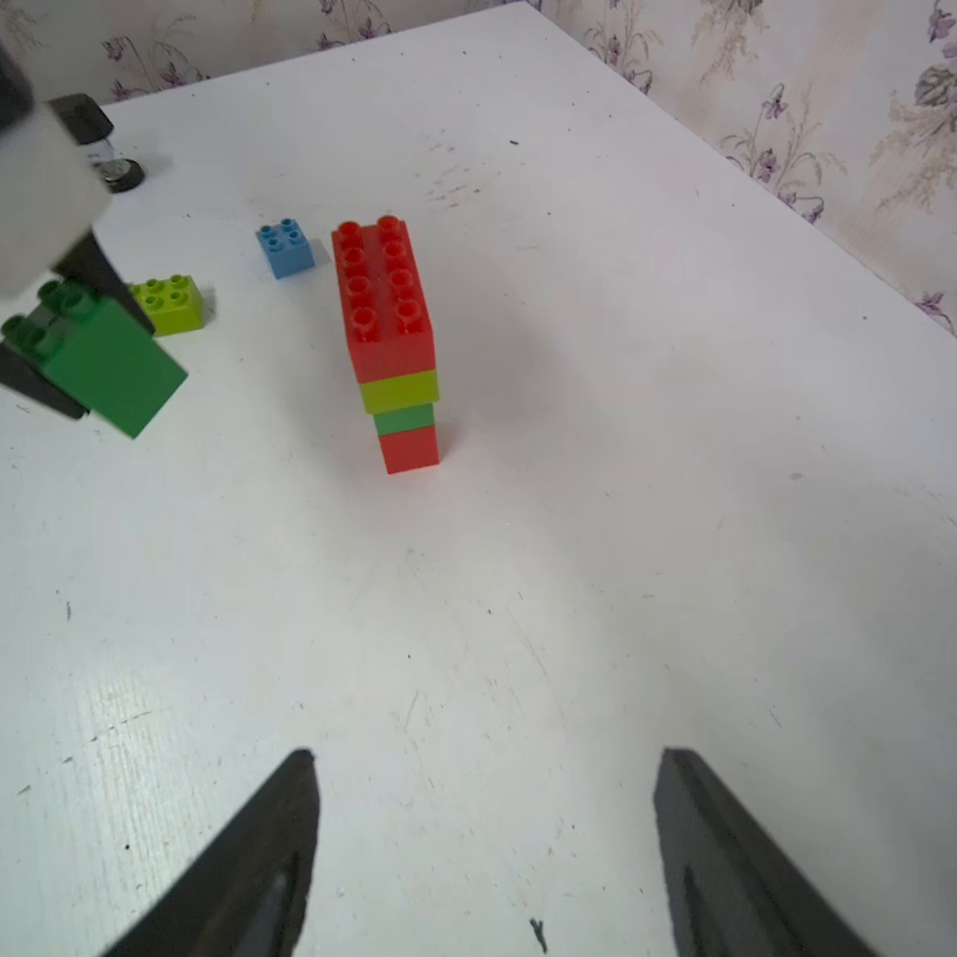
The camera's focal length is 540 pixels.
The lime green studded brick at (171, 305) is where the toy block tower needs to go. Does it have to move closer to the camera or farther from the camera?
farther
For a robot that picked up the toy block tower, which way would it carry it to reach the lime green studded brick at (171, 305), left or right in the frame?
left
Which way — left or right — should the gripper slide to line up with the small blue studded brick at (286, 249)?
left
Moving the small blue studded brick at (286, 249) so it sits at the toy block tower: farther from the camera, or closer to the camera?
closer
